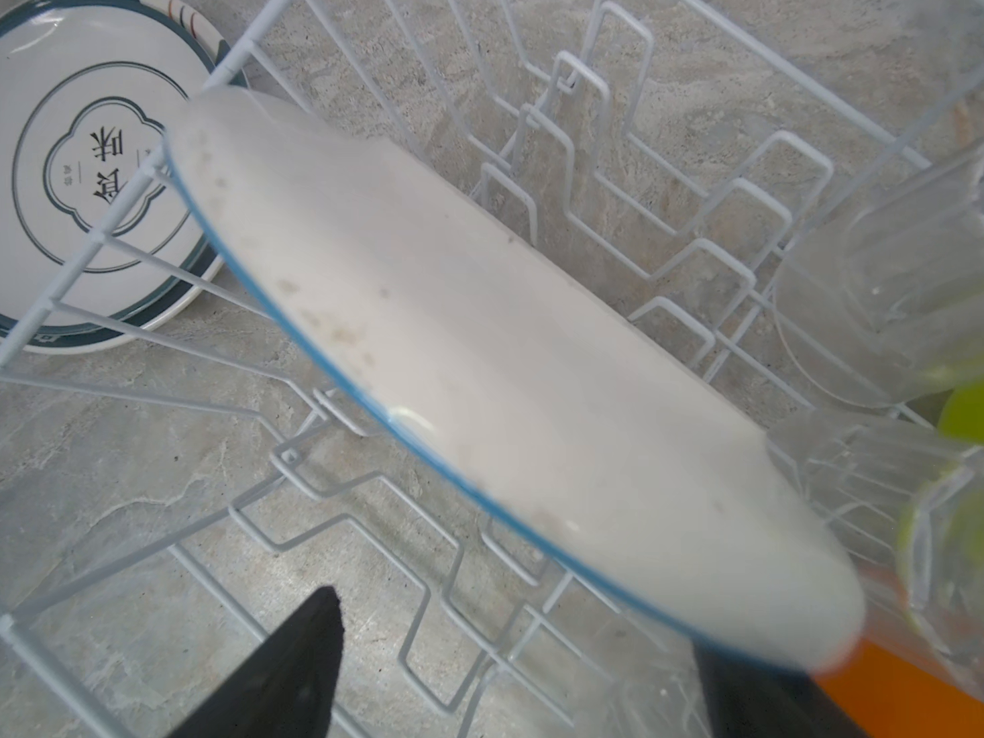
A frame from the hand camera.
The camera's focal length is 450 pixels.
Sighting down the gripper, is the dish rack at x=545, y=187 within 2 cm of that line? no
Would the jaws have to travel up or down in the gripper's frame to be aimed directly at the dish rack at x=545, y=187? up
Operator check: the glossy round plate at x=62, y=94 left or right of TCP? left
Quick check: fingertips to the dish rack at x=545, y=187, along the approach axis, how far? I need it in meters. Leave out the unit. 0.209
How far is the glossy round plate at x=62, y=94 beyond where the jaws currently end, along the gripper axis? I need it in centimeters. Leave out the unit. 24.4
